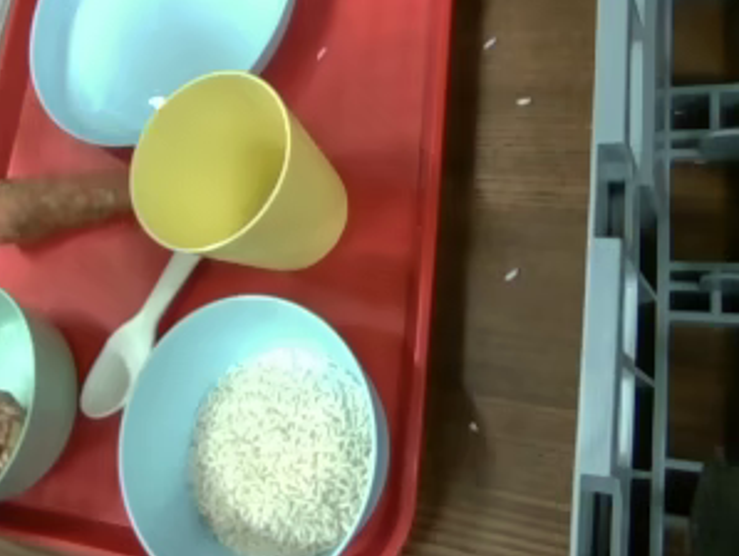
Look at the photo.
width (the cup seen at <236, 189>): 3.0 inches
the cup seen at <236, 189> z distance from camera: 14.7 inches
